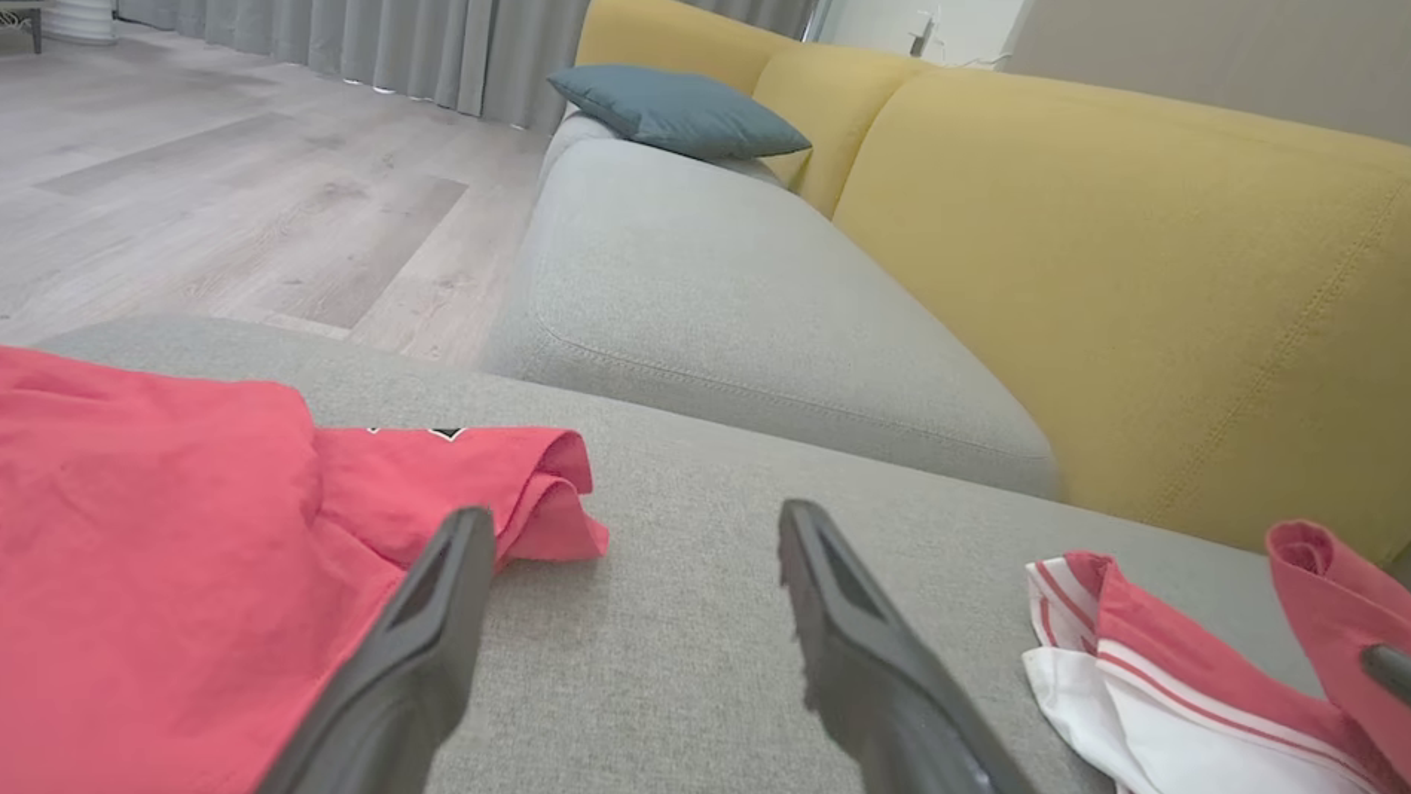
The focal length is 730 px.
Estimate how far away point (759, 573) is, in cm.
31.8
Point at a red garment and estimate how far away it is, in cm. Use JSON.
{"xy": [72, 555], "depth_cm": 21.2}
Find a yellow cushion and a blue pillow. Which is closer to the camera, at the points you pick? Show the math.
Yellow cushion: at (1261, 299), depth ≈ 59.0 cm
Blue pillow: at (680, 113), depth ≈ 157.3 cm
Compare the depths: 59.0 < 157.3
Closer: yellow cushion
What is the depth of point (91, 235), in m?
1.282
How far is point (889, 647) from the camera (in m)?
0.078
